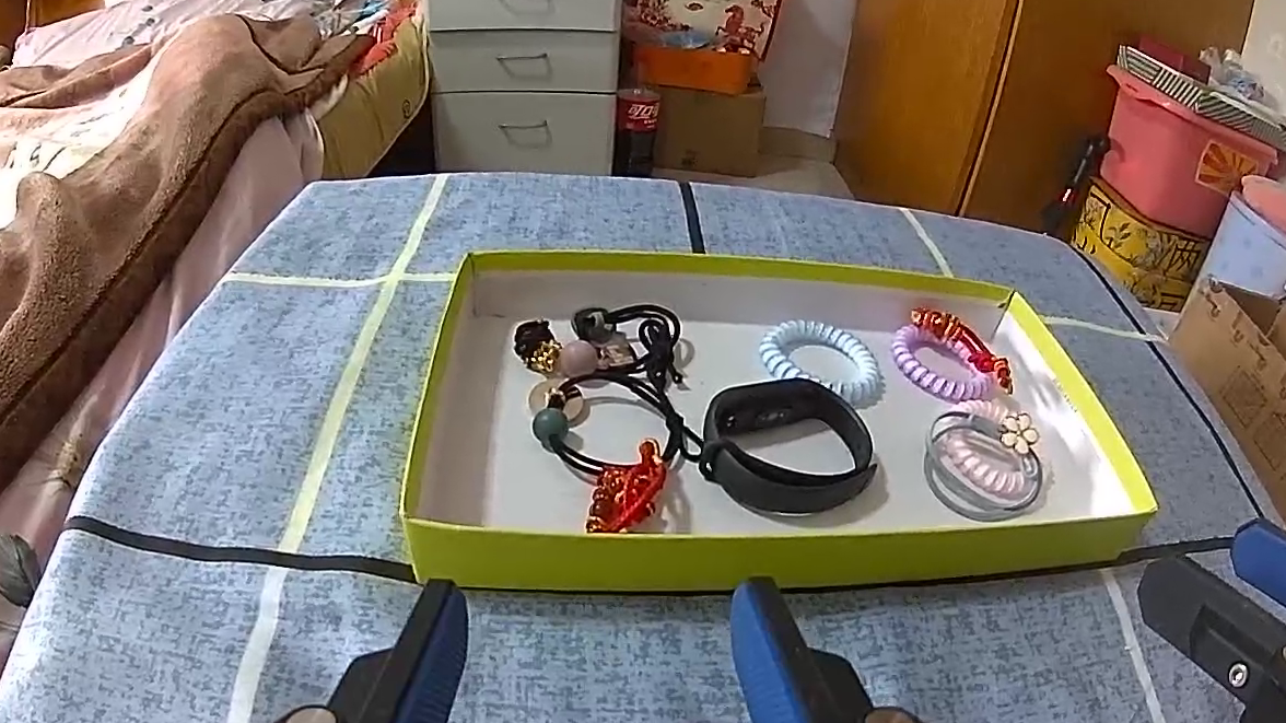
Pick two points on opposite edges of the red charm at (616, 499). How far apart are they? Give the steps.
True size ≈ 3.2 cm
Edge pixels: (586, 522), (665, 463)
Size in pixels = sqrt((665 - 586)^2 + (522 - 463)^2) = 99 px
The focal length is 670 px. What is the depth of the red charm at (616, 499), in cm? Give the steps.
Distance from the camera = focal length * true size / size in pixels = 670 * 3.2 / 99 = 21.7 cm
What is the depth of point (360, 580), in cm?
20.0
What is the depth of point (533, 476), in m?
0.24
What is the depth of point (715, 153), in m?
1.57
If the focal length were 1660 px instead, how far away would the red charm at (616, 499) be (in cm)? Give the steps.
Distance from the camera = focal length * true size / size in pixels = 1660 * 3.2 / 99 = 53.7 cm
